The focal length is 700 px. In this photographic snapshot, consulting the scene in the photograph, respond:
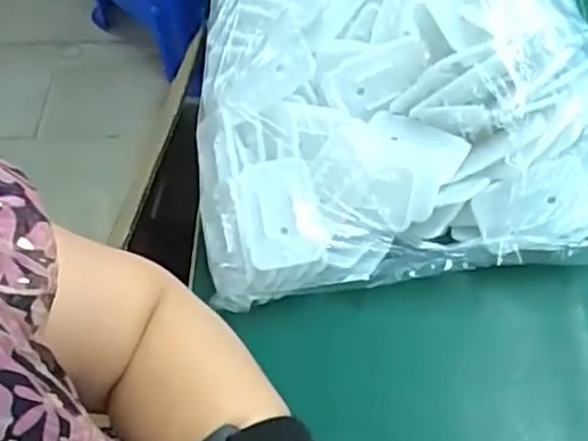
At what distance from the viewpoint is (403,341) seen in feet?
1.353

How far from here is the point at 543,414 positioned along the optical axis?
375 mm

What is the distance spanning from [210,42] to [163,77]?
981mm

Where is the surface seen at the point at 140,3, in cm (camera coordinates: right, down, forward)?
(-29.1, -41.5, 147.5)

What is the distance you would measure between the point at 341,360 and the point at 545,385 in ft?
0.391

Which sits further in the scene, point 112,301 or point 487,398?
point 487,398

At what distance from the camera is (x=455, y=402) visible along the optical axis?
0.387m

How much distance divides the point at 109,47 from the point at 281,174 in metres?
1.233

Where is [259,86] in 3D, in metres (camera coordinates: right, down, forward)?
(-0.018, -0.078, 0.439)

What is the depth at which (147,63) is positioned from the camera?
4.971 ft

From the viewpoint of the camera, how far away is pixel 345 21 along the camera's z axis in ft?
1.531

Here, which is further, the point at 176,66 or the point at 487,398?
the point at 176,66

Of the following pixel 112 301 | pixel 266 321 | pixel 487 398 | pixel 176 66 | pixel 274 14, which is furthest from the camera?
pixel 176 66

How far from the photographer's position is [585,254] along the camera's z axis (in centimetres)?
40.0

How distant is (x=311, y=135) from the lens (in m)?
0.444

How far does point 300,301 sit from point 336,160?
0.087 m

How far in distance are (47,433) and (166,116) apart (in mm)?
1265

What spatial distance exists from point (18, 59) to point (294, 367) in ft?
4.917

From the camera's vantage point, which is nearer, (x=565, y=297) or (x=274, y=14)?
(x=565, y=297)

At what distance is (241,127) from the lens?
45.5cm

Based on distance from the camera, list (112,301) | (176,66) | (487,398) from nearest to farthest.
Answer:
(112,301)
(487,398)
(176,66)

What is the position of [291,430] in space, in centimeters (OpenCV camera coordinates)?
(-0.1, 9.5, 31.1)

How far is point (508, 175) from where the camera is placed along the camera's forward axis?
1.349 feet
